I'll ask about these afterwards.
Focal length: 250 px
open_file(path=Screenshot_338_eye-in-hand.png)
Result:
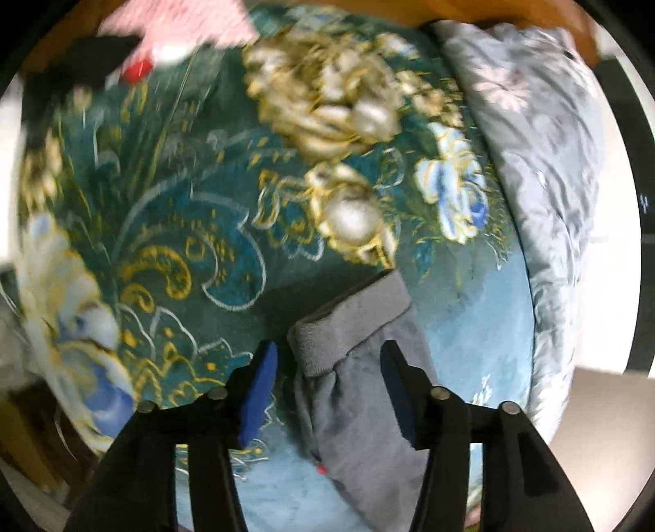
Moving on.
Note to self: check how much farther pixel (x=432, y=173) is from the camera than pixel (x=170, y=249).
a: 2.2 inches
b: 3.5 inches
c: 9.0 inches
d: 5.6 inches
d: 5.6 inches
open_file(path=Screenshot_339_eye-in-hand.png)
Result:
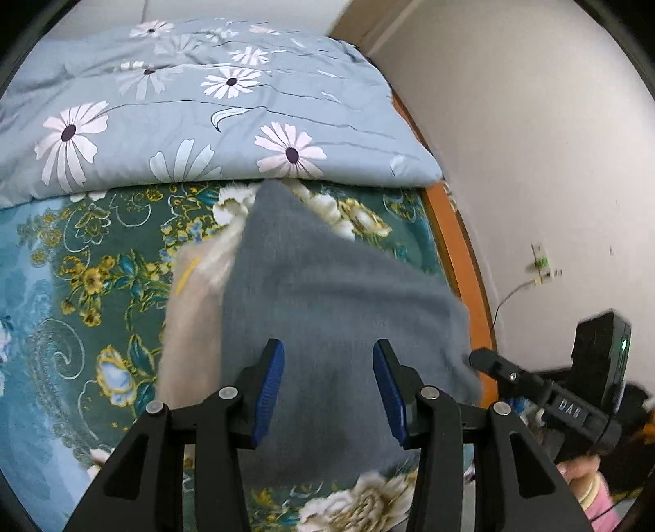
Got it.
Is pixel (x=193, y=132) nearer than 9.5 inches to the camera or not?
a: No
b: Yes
a: No
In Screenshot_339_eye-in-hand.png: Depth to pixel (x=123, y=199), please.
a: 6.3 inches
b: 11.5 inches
b: 11.5 inches
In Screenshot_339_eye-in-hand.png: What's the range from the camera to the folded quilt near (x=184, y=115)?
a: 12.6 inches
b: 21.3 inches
a: 12.6 inches
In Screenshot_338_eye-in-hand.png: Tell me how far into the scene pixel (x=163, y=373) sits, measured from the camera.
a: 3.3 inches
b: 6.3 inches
b: 6.3 inches
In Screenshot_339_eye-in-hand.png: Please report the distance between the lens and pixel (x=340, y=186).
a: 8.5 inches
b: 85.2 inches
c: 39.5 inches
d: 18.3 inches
d: 18.3 inches
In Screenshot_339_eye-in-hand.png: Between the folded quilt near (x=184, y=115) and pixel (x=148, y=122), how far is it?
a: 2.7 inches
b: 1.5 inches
a: 2.7 inches
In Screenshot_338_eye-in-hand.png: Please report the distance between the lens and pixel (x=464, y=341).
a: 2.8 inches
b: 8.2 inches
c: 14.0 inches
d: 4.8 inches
c: 14.0 inches
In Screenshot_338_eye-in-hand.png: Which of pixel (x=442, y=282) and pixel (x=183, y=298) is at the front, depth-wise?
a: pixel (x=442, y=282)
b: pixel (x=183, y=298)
b: pixel (x=183, y=298)
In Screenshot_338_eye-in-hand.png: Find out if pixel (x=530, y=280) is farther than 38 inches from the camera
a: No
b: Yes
a: No
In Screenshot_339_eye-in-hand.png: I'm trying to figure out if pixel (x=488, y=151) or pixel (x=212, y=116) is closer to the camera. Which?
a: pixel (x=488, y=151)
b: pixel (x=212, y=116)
b: pixel (x=212, y=116)
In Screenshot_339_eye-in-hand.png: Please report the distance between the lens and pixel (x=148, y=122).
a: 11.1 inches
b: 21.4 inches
a: 11.1 inches
